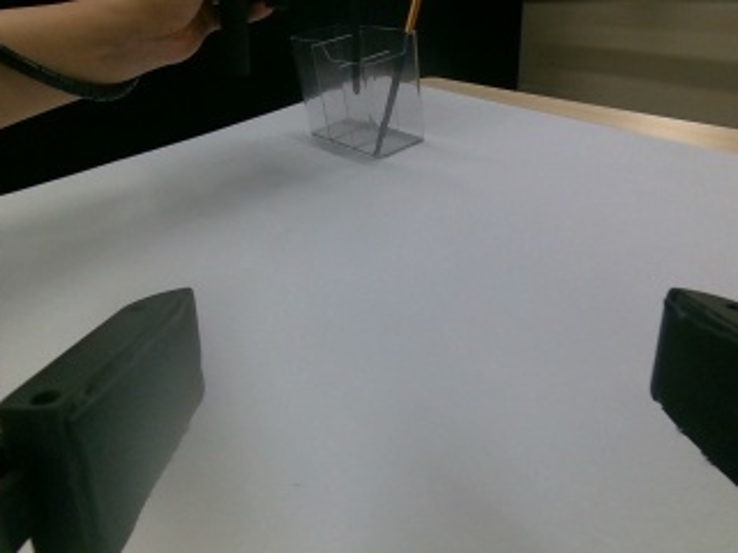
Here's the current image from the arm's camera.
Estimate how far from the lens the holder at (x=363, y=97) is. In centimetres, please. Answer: 44.6 cm
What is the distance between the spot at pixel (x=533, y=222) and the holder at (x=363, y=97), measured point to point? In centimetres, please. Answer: 20.1 cm
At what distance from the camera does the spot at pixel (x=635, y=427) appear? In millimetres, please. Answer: 198 mm
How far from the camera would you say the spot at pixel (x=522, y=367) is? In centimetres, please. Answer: 23.5 cm
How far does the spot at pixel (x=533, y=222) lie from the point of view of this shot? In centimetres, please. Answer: 33.9 cm
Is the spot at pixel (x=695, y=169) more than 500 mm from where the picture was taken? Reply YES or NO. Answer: NO
